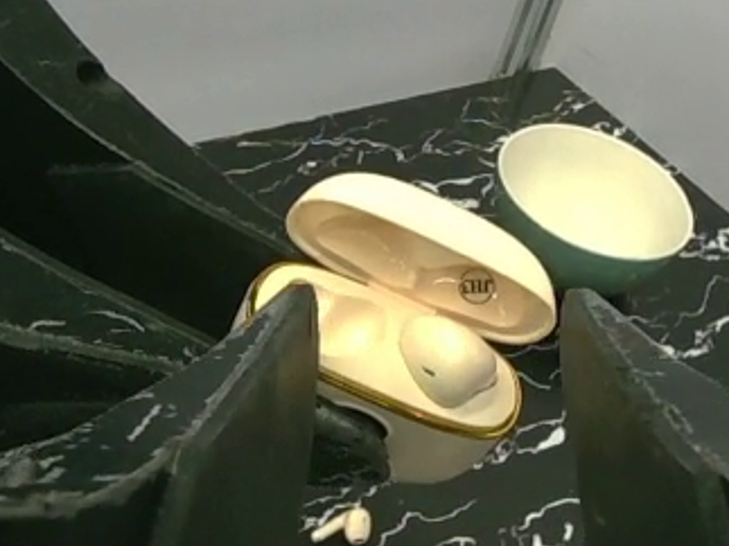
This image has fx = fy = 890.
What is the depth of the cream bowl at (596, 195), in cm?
68.2
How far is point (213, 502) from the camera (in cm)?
8.5
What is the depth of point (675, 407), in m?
0.091
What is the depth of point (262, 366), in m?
0.109
